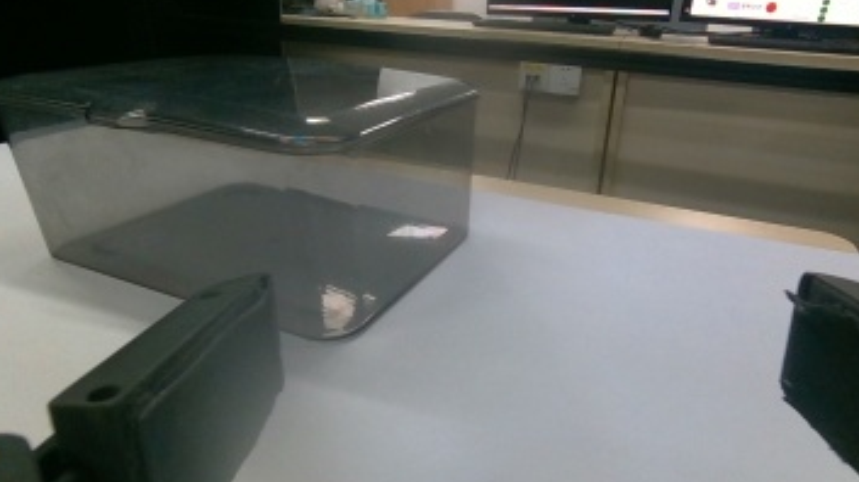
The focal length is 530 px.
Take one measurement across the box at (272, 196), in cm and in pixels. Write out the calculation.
Real span: about 25.9 cm
Opposite edges: (21, 177), (467, 211)
Span in the image = sqrt((467 - 21)^2 + (211 - 177)^2) = 447 px
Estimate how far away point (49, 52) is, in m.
1.217
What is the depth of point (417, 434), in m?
0.211
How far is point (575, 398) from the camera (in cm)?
23.4
